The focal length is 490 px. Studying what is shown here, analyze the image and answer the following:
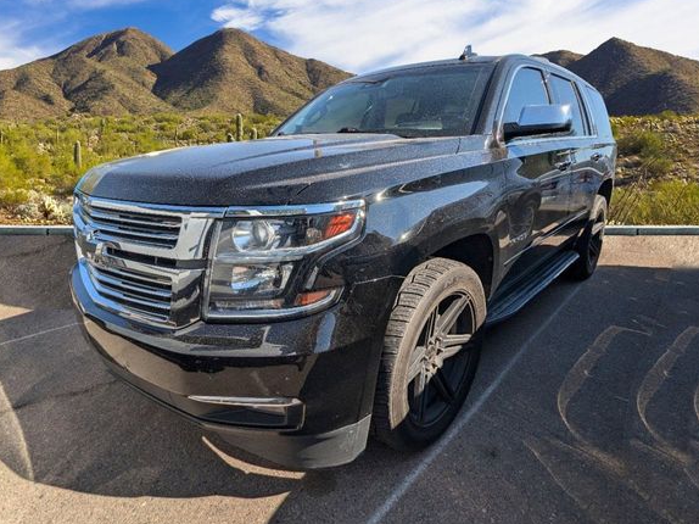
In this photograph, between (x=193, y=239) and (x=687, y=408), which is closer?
(x=193, y=239)

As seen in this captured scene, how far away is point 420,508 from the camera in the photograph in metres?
1.99

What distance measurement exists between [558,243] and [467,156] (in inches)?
71.4

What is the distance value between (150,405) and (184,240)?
56.1 inches

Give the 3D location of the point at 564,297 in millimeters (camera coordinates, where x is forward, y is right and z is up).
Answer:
(4339, 1893, -316)

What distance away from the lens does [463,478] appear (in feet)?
7.04

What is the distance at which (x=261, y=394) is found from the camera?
1.67 metres

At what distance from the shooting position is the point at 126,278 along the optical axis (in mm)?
1903

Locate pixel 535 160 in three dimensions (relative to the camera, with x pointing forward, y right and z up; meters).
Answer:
(2.93, 1.11, 0.61)

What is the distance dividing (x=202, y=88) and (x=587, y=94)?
69531 millimetres

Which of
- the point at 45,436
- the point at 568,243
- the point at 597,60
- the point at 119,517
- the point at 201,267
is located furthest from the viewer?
the point at 597,60

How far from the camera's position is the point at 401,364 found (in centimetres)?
195

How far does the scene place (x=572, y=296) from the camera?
14.3 ft

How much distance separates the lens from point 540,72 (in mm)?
3480

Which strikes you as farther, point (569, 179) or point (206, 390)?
point (569, 179)

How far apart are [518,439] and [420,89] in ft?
6.76

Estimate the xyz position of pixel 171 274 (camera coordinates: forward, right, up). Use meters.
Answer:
(1.70, -0.62, -0.04)

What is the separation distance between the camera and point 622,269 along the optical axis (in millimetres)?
5132

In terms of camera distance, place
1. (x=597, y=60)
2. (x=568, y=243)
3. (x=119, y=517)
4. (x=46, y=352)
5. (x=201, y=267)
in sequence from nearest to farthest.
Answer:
(x=201, y=267) < (x=119, y=517) < (x=46, y=352) < (x=568, y=243) < (x=597, y=60)

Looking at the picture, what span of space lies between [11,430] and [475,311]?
2400mm

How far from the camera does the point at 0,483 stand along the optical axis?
2.12 m

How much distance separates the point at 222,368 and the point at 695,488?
6.62 ft

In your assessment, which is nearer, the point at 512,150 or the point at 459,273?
the point at 459,273
